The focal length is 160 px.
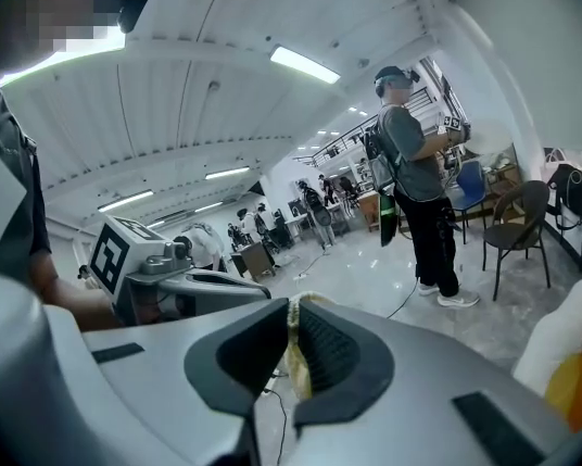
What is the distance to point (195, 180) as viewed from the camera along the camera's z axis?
4156 mm

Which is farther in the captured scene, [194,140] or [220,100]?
[194,140]

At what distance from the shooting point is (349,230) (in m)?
4.009

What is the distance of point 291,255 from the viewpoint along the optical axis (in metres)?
4.143

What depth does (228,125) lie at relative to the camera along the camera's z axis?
2.554 meters

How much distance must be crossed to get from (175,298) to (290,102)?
3468 millimetres

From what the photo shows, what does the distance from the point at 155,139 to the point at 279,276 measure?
323.7 centimetres

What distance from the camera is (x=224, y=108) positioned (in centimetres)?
206.6

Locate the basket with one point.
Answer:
(573, 318)

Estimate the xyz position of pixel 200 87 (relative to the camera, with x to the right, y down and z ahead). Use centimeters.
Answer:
(-118.8, -183.5, 149.4)

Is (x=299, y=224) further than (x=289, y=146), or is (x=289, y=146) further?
(x=299, y=224)

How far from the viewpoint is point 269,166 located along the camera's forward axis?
15.342 ft

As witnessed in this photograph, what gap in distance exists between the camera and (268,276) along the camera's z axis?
3.393 metres

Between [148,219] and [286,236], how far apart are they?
4350 mm

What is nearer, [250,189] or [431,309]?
[431,309]

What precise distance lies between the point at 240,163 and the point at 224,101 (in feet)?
7.923

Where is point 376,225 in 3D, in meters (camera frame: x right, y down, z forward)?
(1.775, -0.141, 3.179)

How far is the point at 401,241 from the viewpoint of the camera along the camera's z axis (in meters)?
2.202
